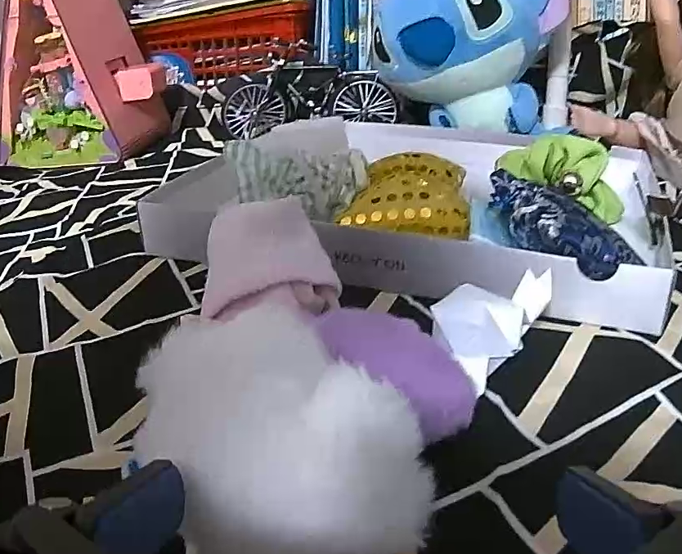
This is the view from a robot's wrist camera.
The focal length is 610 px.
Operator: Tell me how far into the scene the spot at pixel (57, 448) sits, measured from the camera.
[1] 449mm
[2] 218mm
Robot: 2
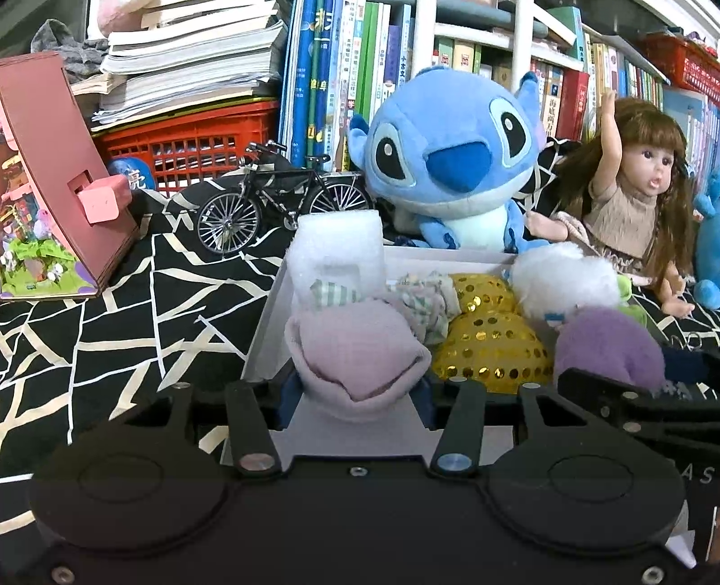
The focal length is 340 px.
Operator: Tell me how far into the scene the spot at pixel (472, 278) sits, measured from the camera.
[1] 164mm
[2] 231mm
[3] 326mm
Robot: 2
